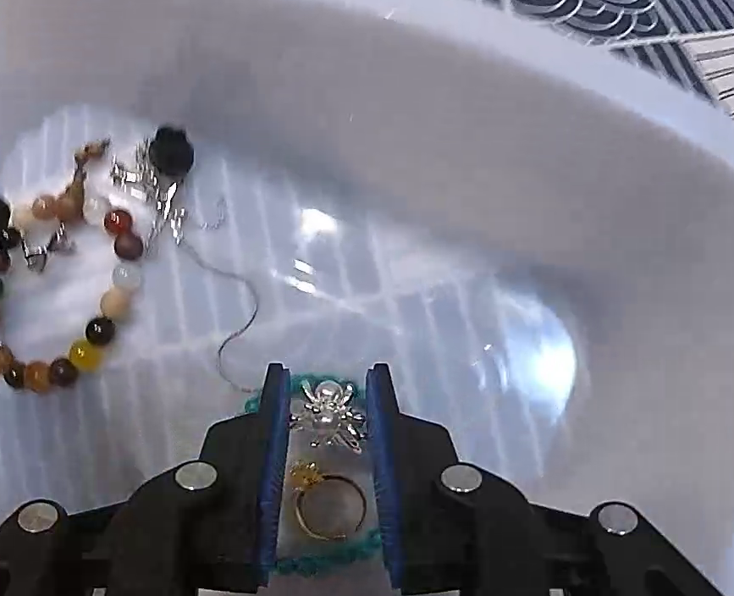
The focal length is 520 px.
Work out how far the spot at pixel (x=476, y=234) is from the camera's viewpoint. Report lengths in inches. A rough figure will do. Leave out the unit.
Answer: 6
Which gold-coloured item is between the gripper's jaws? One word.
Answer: Ring
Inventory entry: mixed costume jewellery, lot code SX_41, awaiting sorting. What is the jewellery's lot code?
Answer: The lot code is SX_41.
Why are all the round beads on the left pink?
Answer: They aren't all pink; they are mixed colours, including black, brown, yellow and white.
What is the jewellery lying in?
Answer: A smooth white basin
In this picture, how far from the camera is the white plastic bin at (x=411, y=71) in inches? A rough figure will do. Leave out the unit.
Answer: 4
